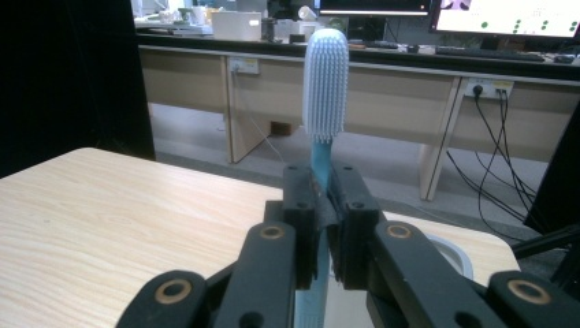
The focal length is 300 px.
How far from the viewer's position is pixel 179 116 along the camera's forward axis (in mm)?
2755

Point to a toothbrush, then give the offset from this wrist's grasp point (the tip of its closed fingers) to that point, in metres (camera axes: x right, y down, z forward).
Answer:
(324, 88), offset (0.001, -0.028, -0.027)

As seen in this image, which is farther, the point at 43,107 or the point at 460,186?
the point at 460,186

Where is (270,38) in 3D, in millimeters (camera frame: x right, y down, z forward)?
(-115, -748, 1774)

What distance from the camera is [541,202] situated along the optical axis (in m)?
1.189

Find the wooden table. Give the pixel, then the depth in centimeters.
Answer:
(101, 219), 42.4 centimeters

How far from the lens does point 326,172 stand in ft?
0.317

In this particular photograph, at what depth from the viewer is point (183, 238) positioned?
39.4cm

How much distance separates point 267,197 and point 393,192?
1.404 metres

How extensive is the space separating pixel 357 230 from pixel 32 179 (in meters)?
0.639

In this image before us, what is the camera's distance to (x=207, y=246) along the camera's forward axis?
1.250ft

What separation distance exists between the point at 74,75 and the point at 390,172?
5.902ft

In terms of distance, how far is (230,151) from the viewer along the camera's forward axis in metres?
1.923

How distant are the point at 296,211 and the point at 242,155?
1969 millimetres

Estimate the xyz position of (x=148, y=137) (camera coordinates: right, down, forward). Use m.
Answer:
(-0.689, -0.130, 1.449)

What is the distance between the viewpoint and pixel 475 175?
1883 mm

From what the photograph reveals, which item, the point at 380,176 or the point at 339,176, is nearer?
the point at 339,176

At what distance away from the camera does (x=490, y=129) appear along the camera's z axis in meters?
1.385

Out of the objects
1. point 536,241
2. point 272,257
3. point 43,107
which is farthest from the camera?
point 43,107
